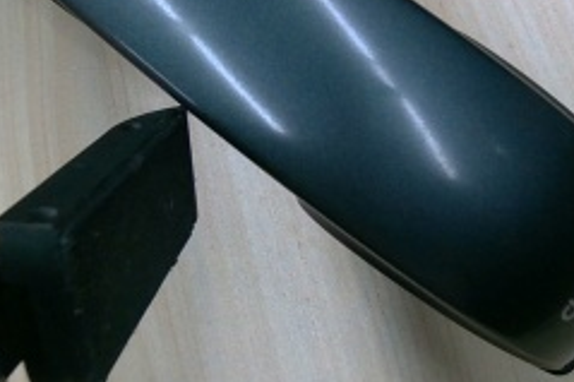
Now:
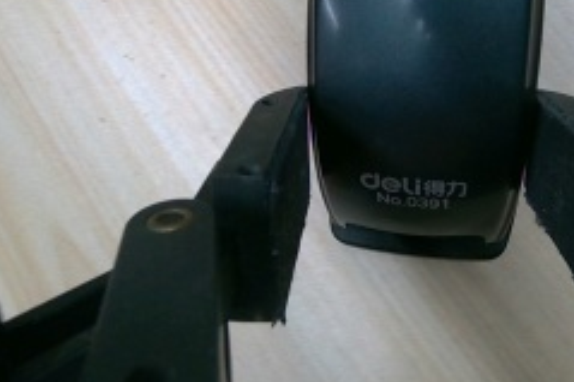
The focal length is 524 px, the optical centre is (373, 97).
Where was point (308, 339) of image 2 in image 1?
out of view
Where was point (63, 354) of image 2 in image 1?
on the gripper
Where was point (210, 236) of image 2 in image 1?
on the gripper
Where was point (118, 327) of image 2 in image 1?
on the gripper
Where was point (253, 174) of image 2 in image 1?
on the gripper
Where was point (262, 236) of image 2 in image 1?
on the gripper
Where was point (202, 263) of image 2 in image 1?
on the gripper
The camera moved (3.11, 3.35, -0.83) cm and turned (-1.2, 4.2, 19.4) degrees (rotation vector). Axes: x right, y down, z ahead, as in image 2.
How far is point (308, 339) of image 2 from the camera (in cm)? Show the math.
In image 1: out of view, so can't triangulate
Depth ≈ 14.5 cm
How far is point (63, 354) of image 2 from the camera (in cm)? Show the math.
In image 1: it moves with the camera, so can't triangulate
Depth ≈ 6.0 cm
